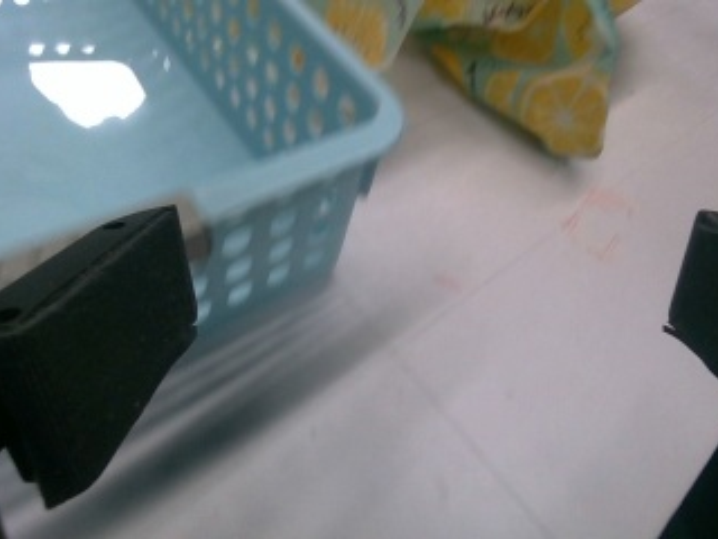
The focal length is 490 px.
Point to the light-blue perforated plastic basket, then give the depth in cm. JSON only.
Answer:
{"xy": [93, 90], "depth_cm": 23.9}

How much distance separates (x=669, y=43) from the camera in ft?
1.17

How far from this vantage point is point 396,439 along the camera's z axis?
0.17 m

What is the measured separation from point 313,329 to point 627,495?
0.13 meters

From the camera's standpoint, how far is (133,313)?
0.07 m

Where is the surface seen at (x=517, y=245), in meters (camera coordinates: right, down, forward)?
(0.075, -0.011, 0.226)

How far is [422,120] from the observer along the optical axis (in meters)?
0.27

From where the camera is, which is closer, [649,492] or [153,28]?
[649,492]

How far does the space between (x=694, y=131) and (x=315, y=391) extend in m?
0.30

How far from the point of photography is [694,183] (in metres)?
0.27

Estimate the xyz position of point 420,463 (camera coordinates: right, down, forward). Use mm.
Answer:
(21, 67, 166)

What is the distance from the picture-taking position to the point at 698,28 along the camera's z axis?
37.5cm

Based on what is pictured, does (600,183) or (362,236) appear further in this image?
(600,183)

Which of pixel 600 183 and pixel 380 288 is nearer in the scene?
pixel 380 288

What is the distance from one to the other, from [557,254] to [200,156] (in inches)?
6.77

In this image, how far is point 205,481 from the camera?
15.6 centimetres

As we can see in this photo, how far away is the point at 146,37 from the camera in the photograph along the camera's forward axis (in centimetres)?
26.7

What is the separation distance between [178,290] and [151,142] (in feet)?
0.55
